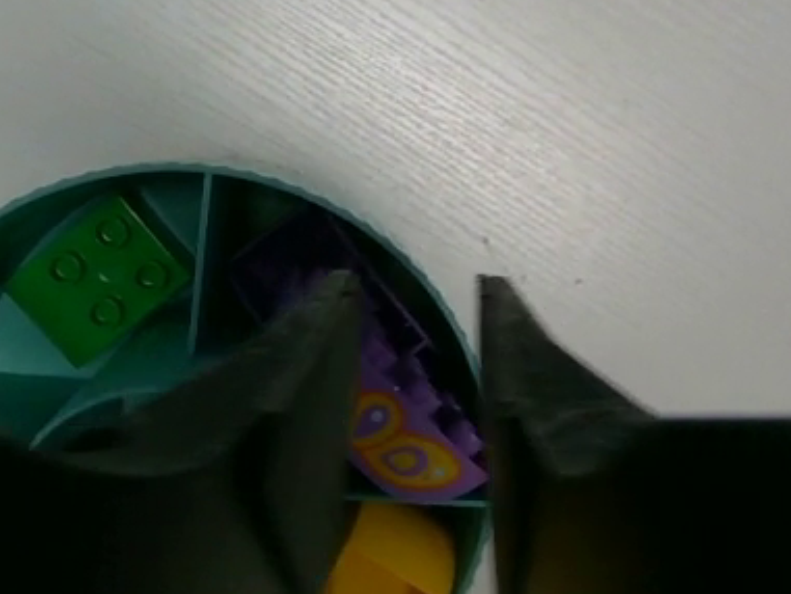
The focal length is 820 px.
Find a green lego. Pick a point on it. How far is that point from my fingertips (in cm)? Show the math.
Where the fingertips would meet: pixel (416, 292), depth ≈ 14.9 cm
Green lego: pixel (90, 287), depth ≈ 22.7 cm
Ahead = object depth − fingertip depth = 22.7 − 14.9 = 7.8 cm
Right of the fingertips ≈ -9.4 cm
Down from the fingertips ≈ 0.8 cm
Total distance = √(ahead² + right² + down²) = √(7.8² + (-9.4)² + 0.8²) = 12.2 cm
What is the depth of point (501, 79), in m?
0.285
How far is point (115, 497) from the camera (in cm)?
4.4
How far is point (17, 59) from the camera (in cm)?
26.4
